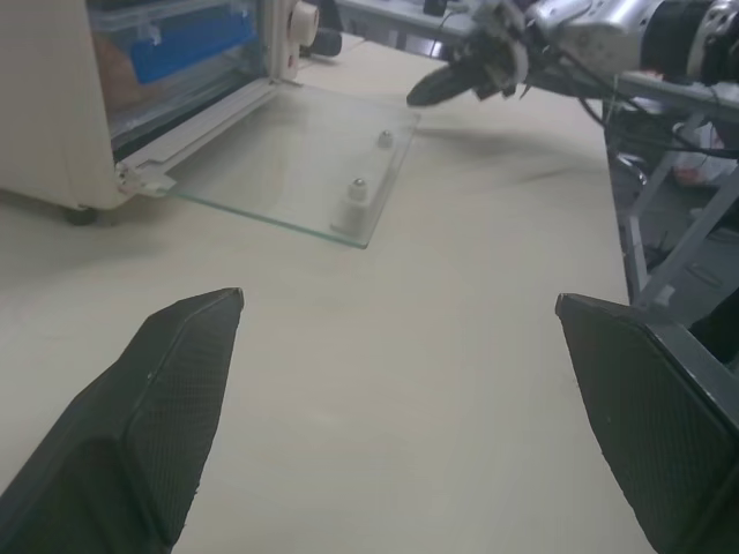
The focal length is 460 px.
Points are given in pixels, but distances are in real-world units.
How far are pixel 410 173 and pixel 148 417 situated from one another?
0.330 meters

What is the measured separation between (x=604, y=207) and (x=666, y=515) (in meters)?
0.372

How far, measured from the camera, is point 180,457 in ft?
0.226

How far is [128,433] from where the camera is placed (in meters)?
0.057

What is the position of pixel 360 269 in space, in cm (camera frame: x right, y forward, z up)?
(-0.5, 26.7, 0.5)

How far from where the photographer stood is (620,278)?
313mm

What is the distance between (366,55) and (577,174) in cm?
38.2

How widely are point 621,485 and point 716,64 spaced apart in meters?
0.406

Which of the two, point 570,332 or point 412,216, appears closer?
point 570,332

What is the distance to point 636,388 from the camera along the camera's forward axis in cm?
7.2

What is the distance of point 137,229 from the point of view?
0.839 ft

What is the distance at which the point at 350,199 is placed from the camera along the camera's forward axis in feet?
1.052

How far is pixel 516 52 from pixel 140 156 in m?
0.317

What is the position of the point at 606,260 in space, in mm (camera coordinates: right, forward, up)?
(171, 327, 13)

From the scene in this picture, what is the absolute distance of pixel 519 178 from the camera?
1.303 feet

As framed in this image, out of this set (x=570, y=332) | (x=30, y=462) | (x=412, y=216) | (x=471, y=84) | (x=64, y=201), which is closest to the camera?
(x=30, y=462)

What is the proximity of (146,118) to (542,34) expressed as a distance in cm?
32.1

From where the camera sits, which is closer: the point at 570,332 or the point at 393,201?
the point at 570,332

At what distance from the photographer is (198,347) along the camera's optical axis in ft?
0.249

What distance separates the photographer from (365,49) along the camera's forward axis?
695 millimetres

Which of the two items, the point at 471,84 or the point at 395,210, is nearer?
the point at 395,210

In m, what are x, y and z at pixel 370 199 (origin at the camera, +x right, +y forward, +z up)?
(0.000, 0.325, 0.057)

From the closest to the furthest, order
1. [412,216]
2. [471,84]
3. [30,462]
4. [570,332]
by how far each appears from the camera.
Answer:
[30,462] < [570,332] < [412,216] < [471,84]
